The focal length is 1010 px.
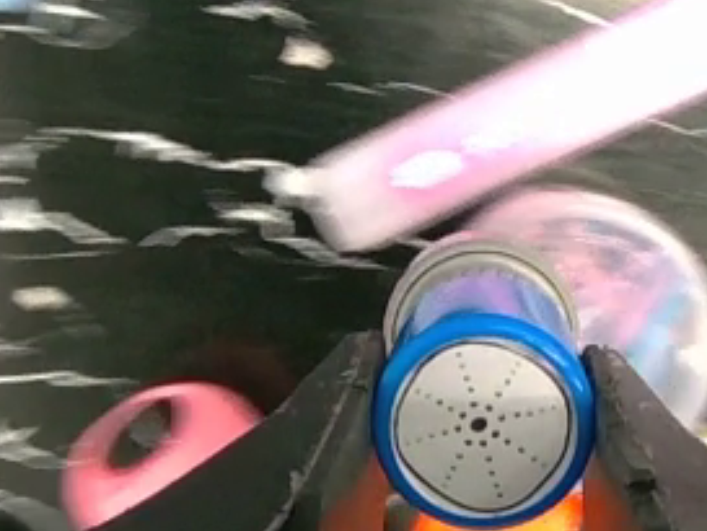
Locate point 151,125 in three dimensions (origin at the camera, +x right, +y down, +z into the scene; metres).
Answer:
(-0.048, -0.034, 0.253)

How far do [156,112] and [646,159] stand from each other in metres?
0.119

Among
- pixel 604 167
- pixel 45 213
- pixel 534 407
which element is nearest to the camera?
pixel 534 407

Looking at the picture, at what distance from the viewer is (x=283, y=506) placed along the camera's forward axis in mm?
89

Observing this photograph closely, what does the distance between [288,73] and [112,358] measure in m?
0.084

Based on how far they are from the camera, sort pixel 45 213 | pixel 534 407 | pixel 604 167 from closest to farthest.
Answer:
pixel 534 407 < pixel 604 167 < pixel 45 213

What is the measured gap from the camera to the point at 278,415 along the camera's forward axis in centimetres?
11.6

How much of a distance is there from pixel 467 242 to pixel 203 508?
93 millimetres

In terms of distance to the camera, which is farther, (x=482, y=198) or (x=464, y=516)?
(x=482, y=198)

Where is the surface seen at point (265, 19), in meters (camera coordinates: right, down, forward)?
(-0.020, -0.059, 0.244)

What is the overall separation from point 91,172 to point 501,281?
0.452ft

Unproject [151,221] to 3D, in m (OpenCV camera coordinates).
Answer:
(-0.048, -0.011, 0.257)

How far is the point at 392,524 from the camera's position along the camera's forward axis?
0.860 feet

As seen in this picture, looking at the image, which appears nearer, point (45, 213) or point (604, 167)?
point (604, 167)

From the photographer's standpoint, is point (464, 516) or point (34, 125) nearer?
point (464, 516)

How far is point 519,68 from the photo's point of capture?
225 mm

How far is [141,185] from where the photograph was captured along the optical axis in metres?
0.256

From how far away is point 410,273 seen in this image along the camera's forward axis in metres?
0.171

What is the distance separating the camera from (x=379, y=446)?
0.424 feet

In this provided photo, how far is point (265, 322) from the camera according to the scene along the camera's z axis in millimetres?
257

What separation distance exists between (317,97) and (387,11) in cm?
2.6

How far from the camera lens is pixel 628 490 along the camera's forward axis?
0.338 feet

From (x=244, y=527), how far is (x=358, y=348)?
64 millimetres
